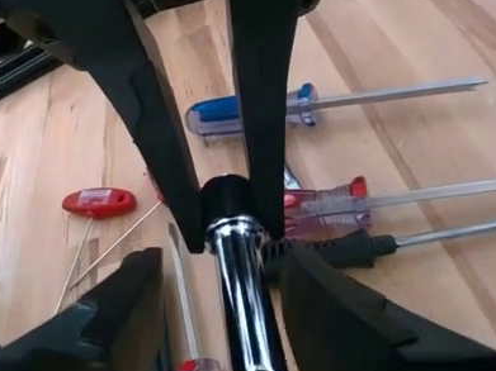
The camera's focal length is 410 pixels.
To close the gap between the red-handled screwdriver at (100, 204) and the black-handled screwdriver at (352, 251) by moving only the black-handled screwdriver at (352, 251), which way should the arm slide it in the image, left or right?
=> Left
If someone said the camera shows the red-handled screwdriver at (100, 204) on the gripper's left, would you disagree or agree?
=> Agree
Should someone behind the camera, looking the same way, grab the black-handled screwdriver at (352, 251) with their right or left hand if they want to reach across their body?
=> Left
